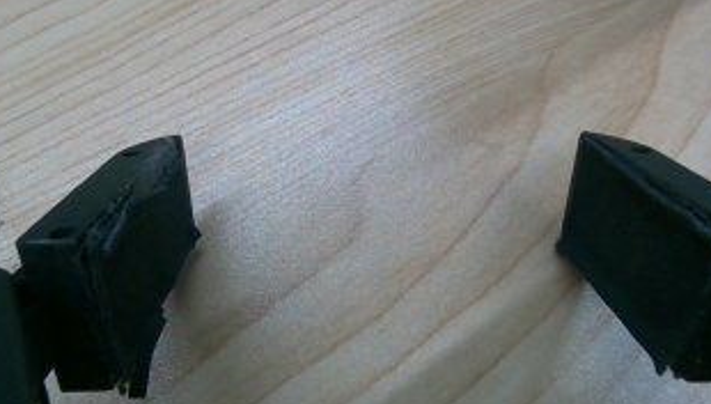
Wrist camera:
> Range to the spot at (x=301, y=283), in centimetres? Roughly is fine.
Estimated at 10 cm.
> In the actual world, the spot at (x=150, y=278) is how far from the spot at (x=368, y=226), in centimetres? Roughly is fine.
My estimate is 4 cm.
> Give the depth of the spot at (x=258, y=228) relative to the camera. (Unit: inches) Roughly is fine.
Depth: 4 in.
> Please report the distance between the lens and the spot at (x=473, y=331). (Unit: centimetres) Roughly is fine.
That's 10 cm.
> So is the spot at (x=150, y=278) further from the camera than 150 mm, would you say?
Nope
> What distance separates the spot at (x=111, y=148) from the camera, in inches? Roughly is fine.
Close to 4 in.
